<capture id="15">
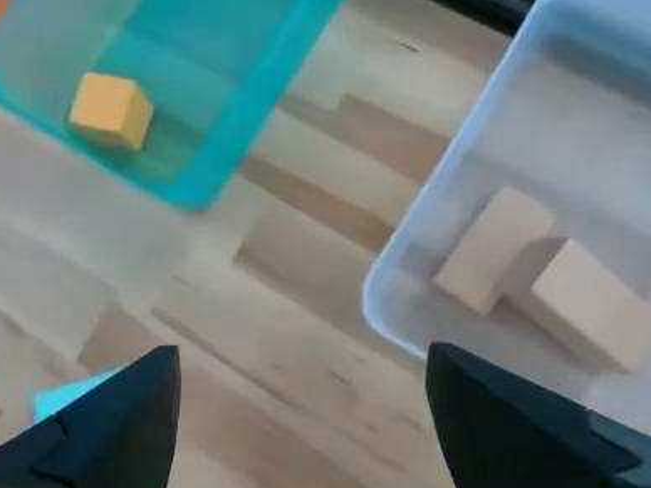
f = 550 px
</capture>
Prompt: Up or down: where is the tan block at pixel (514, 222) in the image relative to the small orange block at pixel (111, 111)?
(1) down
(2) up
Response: (1) down

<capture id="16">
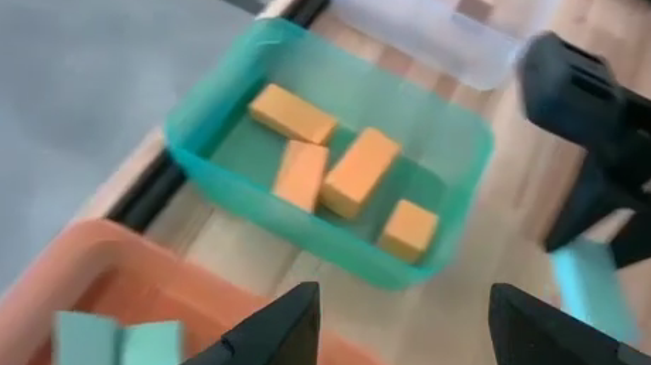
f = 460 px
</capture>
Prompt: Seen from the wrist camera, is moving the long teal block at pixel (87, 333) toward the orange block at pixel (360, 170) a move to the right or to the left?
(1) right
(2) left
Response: (1) right

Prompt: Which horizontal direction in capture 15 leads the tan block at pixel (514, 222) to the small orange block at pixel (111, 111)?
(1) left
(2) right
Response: (1) left

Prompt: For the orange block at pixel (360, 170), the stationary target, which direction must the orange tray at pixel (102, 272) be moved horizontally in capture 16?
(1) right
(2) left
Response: (1) right

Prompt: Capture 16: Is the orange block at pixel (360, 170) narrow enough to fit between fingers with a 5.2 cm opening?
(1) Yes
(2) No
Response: (1) Yes

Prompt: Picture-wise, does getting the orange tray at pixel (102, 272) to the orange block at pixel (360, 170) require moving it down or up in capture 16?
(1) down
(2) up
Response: (2) up

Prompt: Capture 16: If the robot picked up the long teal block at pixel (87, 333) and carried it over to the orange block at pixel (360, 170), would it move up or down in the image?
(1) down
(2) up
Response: (2) up

